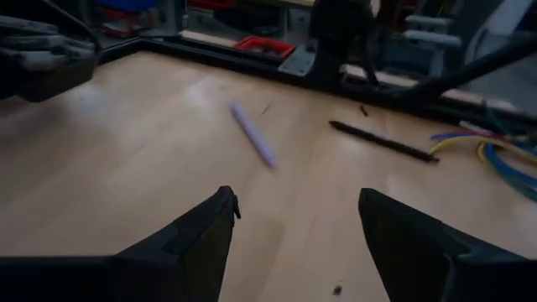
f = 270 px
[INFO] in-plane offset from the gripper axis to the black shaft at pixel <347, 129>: 9.3cm right / 4.0cm down
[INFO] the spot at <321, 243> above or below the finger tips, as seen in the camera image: below
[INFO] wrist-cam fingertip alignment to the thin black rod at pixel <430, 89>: 22.9cm right / 0.7cm up
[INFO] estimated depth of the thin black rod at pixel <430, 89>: 40.6cm
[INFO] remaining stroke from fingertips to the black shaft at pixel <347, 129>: 25.9cm
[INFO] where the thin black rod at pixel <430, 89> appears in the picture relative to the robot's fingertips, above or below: above
